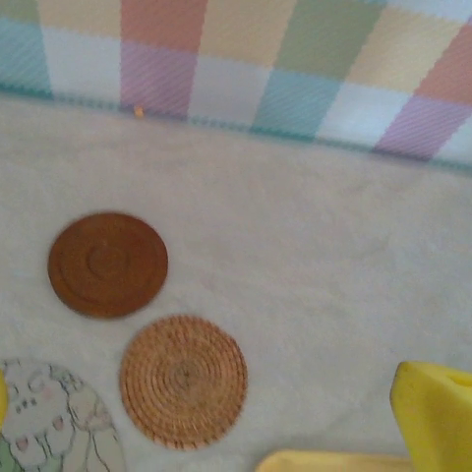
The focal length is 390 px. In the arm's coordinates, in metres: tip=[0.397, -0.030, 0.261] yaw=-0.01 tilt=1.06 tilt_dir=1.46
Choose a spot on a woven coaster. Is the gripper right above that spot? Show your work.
Woven coaster: at (182, 381)
Going straight down, the gripper lands at: (139, 462)
Error right in the picture ≈ 0.030 m
Error up in the picture ≈ 0.058 m
Picture right, in the arm's axes = (cos(yaw), sin(yaw)) = (cos(-0.01), sin(-0.01)) = (1.000, -0.010)
Picture up, in the arm's axes = (-sin(yaw), cos(yaw)) = (0.010, 1.000)
Move = error right * picture right + error up * picture up = 0.030 * (1.000, -0.010) + 0.058 * (0.010, 1.000) = (0.031, 0.058) m
Target = tip + move = (0.397, -0.030) + (0.031, 0.058) = (0.428, 0.028) m
Length of the move = sqrt(0.031^2 + 0.058^2) = 0.066 m
Lined up (within 0.02 m)? 0.066 >= 0.02, so no
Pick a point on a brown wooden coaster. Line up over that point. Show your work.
Brown wooden coaster: at (108, 264)
Going straight down, the gripper lands at: (139, 462)
Error right in the picture ≈ -0.042 m
Error up in the picture ≈ 0.160 m
Picture right, in the arm's axes = (cos(yaw), sin(yaw)) = (cos(-0.01), sin(-0.01)) = (1.000, -0.010)
Picture up, in the arm's axes = (-sin(yaw), cos(yaw)) = (0.010, 1.000)
Move = error right * picture right + error up * picture up = -0.042 * (1.000, -0.010) + 0.160 * (0.010, 1.000) = (-0.040, 0.160) m
Target = tip + move = (0.397, -0.030) + (-0.040, 0.160) = (0.357, 0.130) m
Length of the move = sqrt((-0.040)^2 + 0.160^2) = 0.165 m
Lined up before the move (within 0.02 m)? 0.165 >= 0.02, so no
